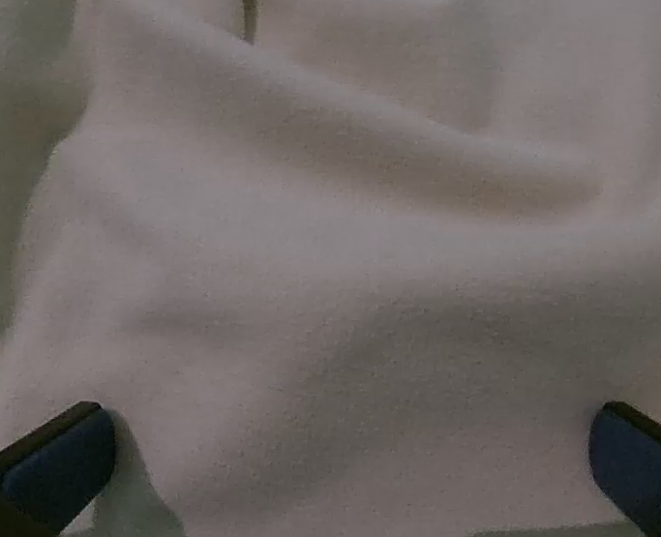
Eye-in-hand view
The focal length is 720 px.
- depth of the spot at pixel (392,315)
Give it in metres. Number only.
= 0.140
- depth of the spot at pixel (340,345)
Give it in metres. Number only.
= 0.142
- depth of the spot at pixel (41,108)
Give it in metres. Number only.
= 0.162
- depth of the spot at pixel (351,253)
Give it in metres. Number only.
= 0.146
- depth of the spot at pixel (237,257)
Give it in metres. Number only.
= 0.152
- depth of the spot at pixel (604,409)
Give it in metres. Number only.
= 0.133
